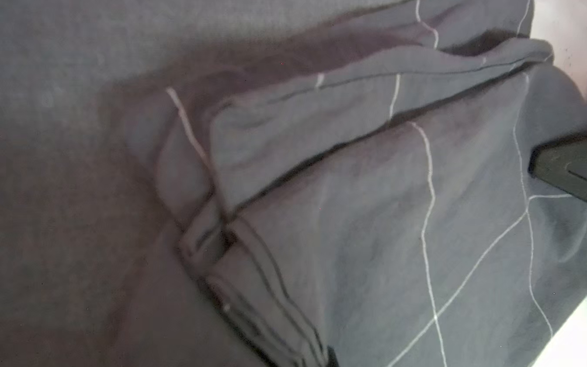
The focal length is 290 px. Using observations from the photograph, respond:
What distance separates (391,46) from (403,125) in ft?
0.08

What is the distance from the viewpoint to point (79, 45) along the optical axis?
69 mm

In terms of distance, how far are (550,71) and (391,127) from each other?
12.9 centimetres

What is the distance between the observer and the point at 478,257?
0.13 metres

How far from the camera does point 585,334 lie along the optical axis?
0.25m

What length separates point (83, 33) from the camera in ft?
0.23

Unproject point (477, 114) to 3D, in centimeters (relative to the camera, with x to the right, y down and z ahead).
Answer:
(7.7, -2.7, 12.0)

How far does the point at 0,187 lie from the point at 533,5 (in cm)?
24.8

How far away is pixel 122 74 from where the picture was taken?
0.07m

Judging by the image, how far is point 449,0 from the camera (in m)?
0.12

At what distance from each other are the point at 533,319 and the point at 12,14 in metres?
0.25

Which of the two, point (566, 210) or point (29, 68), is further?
point (566, 210)

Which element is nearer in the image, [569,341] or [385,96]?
[385,96]

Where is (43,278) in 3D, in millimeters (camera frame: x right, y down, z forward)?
(-61, 22, 73)

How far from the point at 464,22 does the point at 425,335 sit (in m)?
0.13

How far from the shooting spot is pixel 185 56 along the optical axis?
77 millimetres

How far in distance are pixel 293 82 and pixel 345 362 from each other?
0.09 meters

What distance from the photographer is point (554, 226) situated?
0.555ft

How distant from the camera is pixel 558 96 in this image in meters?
0.16

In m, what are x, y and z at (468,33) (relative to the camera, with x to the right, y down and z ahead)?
(0.079, -0.062, 0.130)

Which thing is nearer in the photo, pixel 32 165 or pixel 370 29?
pixel 32 165

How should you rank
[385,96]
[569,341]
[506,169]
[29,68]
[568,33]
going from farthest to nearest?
[569,341]
[568,33]
[506,169]
[385,96]
[29,68]

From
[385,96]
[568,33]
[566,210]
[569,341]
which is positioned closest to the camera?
[385,96]
